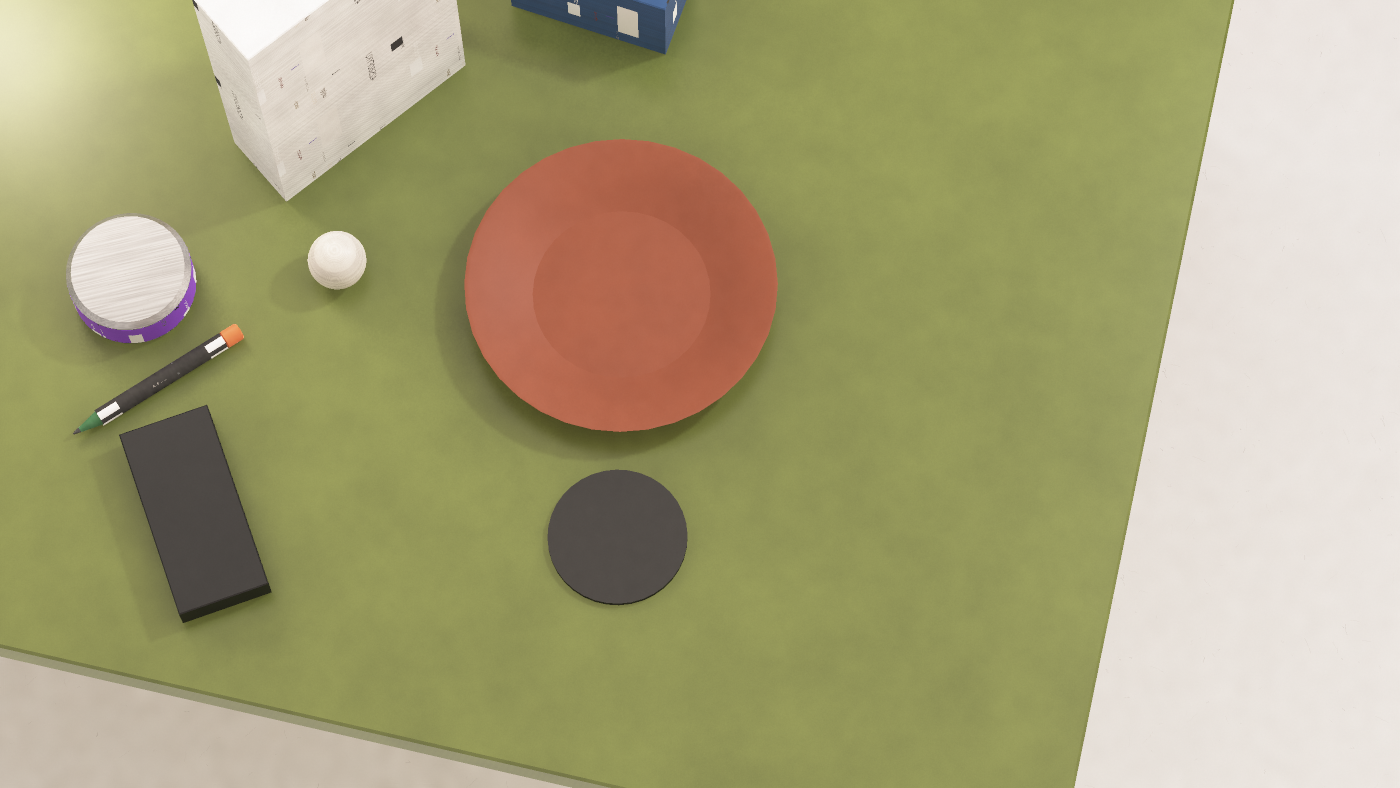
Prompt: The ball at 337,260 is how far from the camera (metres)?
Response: 2.47m.

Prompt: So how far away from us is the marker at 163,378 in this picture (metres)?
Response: 2.47m.

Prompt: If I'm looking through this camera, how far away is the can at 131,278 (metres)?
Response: 2.47m.

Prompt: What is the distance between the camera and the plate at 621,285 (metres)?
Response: 2.50m.

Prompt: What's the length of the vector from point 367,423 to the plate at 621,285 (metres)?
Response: 0.20m.

